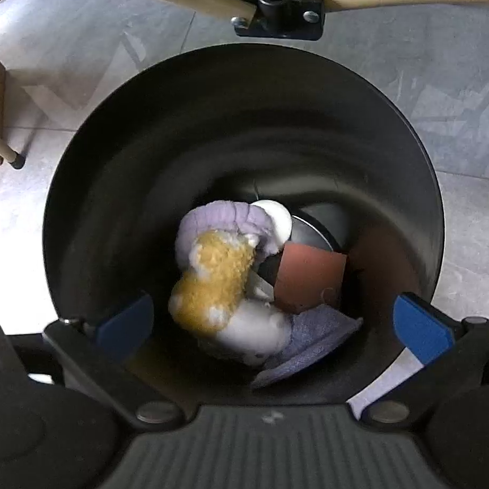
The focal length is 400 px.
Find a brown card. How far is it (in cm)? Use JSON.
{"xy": [311, 272], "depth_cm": 42.3}
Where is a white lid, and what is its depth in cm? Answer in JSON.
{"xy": [273, 216], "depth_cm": 43.5}
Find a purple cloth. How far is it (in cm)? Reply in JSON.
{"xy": [220, 219], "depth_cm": 38.1}
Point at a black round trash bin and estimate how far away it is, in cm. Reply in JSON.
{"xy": [380, 149], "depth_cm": 25.0}
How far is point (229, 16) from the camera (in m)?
0.191
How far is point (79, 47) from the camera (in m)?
0.595
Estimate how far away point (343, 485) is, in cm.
4.1
